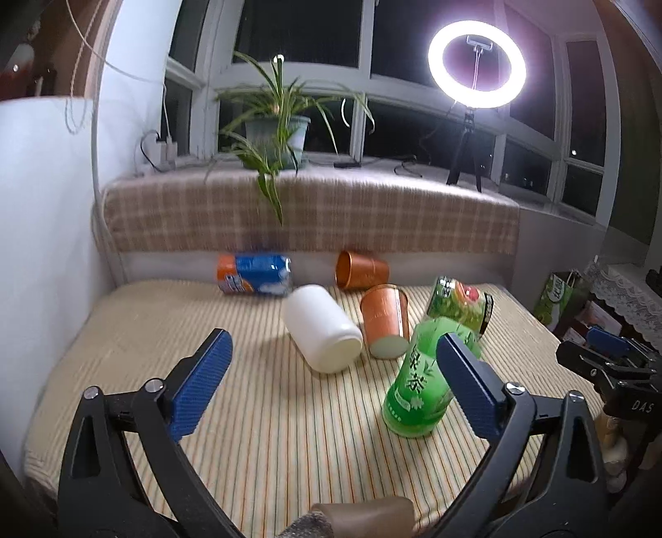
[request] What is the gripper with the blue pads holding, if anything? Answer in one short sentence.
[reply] The gripper is open and doesn't appear to be holding anything.
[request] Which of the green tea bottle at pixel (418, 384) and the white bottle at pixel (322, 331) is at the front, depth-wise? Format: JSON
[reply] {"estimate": "green tea bottle"}
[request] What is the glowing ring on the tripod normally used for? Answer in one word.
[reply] Lighting
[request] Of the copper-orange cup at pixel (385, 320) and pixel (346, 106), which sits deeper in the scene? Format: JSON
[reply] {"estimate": "pixel (346, 106)"}
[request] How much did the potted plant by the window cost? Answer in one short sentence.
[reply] I can't tell the plant's price from the photo.
